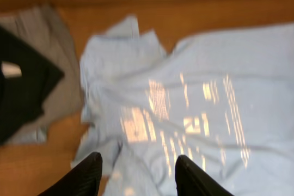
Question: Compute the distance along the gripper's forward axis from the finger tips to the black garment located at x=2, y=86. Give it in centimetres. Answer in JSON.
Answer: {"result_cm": 22.6}

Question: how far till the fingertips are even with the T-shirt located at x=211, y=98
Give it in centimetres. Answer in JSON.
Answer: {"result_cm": 35.3}

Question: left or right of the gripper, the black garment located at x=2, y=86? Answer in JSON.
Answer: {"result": "left"}

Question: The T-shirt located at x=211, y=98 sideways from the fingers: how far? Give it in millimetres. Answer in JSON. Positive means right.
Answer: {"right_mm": 188}

